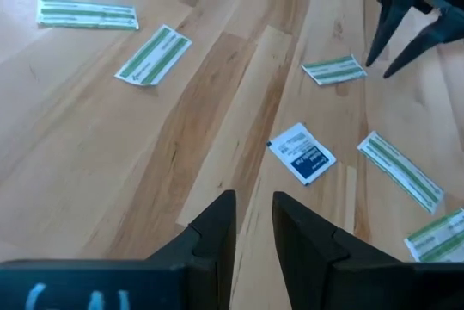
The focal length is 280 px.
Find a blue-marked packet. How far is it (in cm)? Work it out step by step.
Pixel: (307, 158)
Opposite edges: (282, 133), (322, 173)
Apparent size = sqrt((322 - 282)^2 + (173 - 133)^2) = 57 px
Real size ≈ 5.1 cm
Depth = focal length * real size / apparent size = 280 * 5.1 / 57 = 25.1 cm
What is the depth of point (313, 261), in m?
0.07
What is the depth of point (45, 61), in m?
0.23
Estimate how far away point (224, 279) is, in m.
0.07
